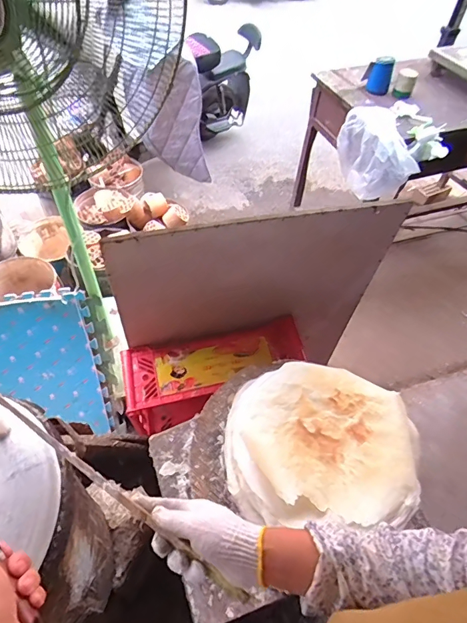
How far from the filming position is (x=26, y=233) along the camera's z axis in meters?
1.827

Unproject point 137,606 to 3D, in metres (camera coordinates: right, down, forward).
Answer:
(-0.257, 0.788, 1.080)

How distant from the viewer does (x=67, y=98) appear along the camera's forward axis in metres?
1.818

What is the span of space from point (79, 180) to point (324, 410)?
1849 mm

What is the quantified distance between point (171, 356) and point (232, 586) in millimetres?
732

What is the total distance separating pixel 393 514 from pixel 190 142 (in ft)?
5.948

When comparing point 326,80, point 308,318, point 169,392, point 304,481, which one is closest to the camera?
point 304,481

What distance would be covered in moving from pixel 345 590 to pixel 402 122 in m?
1.434

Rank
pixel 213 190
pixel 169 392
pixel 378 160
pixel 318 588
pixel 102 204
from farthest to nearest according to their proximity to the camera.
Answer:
1. pixel 213 190
2. pixel 102 204
3. pixel 378 160
4. pixel 169 392
5. pixel 318 588

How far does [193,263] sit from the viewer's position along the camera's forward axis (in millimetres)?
961

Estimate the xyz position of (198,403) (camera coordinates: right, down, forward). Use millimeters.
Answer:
(-114, 302, 1341)

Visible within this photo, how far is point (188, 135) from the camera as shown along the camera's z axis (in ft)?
6.489

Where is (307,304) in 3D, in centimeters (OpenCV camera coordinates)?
(21.2, -2.1, 118.3)

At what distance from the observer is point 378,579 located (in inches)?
15.72

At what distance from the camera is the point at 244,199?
2440 mm

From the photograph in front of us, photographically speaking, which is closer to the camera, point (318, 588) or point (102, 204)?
point (318, 588)

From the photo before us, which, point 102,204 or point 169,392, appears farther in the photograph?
point 102,204

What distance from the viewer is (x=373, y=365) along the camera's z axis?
1.930m

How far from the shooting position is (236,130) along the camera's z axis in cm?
269.0

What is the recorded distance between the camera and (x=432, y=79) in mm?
1662

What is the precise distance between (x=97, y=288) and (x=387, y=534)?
106.0cm

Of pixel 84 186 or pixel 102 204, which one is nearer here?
pixel 102 204

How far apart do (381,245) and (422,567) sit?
772 millimetres
